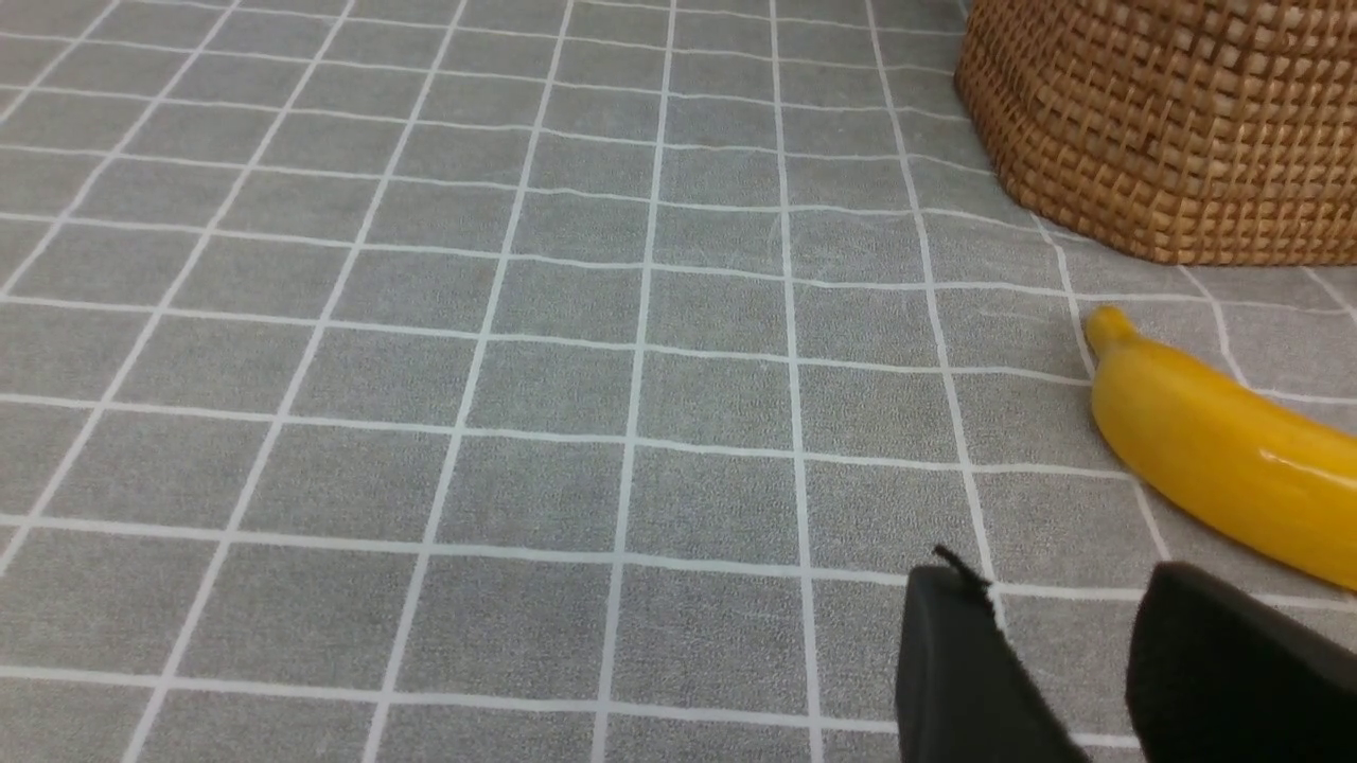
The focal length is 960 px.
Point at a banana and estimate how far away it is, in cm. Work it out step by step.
Location: (1251, 464)
Edges: (1189, 513), (1255, 393)
Span in pixels = sqrt((1255 - 1189)^2 + (513 - 393)^2) = 137 px
Real span ≈ 3.5 cm
Depth = focal length * real span / span in pixels = 960 * 3.5 / 137 = 24.5 cm
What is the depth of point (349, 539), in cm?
23.3
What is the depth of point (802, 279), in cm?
31.9
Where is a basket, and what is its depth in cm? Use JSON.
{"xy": [1161, 107], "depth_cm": 30.8}
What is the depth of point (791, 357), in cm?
29.1
